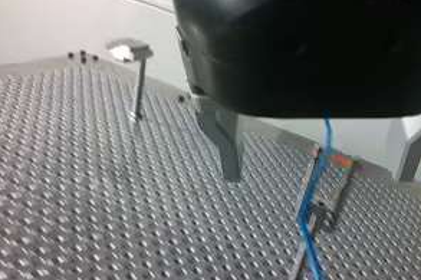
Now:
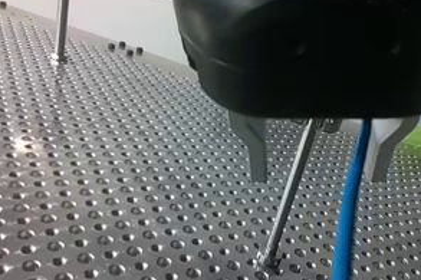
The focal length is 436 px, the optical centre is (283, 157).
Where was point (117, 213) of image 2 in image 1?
[166, 273]
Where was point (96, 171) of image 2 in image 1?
[155, 233]
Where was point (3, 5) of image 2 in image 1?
[95, 58]
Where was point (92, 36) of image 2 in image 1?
[166, 87]
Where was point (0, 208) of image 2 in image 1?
[82, 269]
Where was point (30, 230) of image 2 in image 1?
out of view
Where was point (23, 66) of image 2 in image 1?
[107, 126]
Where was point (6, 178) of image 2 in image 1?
[88, 241]
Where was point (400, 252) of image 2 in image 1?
out of view
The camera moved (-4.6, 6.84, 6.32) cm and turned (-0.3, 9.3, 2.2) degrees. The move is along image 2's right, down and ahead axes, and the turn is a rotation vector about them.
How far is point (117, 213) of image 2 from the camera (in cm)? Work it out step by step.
Same point in image 1: (166, 273)
Lens distortion: small
Without the rotation = (166, 273) rotated by (0.3, -9.3, -2.2) degrees = (91, 283)
Disparity in y = 283 - 213 = 70 px
Pixels from centre = 283 - 157 = 126 px
Depth = (focal length * move down - pixels from centre * move ahead) / disparity = (436 * 6.84 - 126 * 6.32) / 70 = (2982.24 - 796.32) / 70 = 2185.92 / 70 = 31.2 cm
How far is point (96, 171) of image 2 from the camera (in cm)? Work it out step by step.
Same point in image 1: (155, 233)
Lens distortion: small
Without the rotation = (155, 233) rotated by (0.3, -9.3, -2.2) degrees = (77, 242)
Disparity in y = 242 - 171 = 71 px
Pixels from centre = 242 - 157 = 85 px
Depth = (focal length * move down - pixels from centre * move ahead) / disparity = (436 * 6.84 - 85 * 6.32) / 71 = (2982.24 - 537.2) / 71 = 2445.04 / 71 = 34.4 cm
